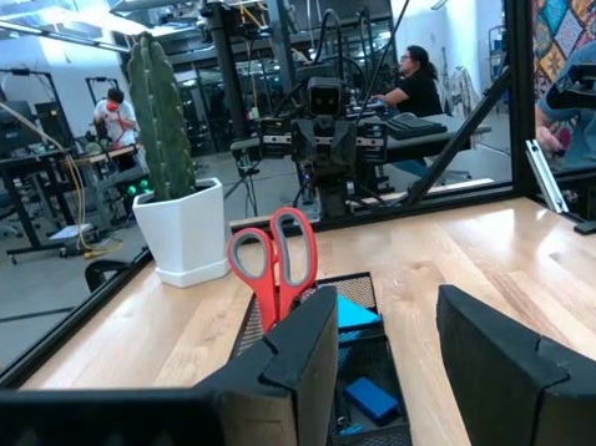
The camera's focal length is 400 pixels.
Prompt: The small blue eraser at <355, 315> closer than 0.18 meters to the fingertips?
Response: nope

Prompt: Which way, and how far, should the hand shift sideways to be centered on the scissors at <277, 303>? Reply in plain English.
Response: It comes to 0.067 meters to the left.

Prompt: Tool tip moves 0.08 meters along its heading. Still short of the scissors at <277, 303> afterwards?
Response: yep

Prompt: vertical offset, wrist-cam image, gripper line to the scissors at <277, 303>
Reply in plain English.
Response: Roughly 0.114 meters down.

